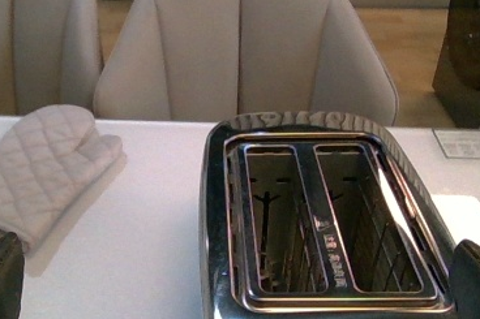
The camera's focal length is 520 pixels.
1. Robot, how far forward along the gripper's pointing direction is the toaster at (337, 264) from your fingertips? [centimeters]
14.8
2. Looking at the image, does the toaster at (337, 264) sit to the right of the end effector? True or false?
true
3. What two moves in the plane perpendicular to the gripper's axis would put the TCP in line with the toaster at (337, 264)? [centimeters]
right 7.5, down 14.4
